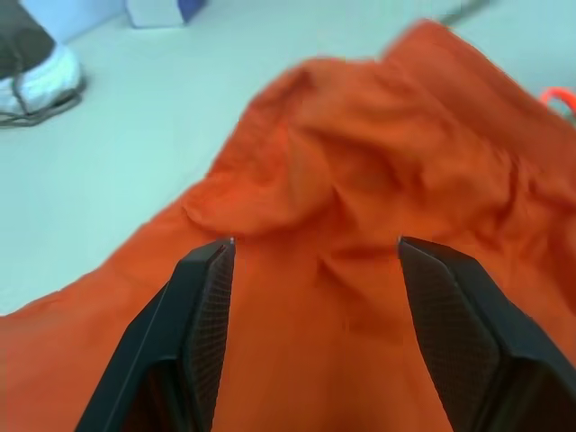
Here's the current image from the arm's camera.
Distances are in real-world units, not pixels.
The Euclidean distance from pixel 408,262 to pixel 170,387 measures 6.7 centimetres.
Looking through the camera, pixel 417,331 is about 9.5 centimetres away.
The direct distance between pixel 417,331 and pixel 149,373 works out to 6.8 centimetres.
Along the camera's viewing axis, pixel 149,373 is 5.8 centimetres out.
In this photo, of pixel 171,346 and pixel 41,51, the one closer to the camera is pixel 171,346.
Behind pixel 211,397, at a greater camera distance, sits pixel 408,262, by 2.4 centimetres.
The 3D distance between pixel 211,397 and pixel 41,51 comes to 56.0 centimetres.
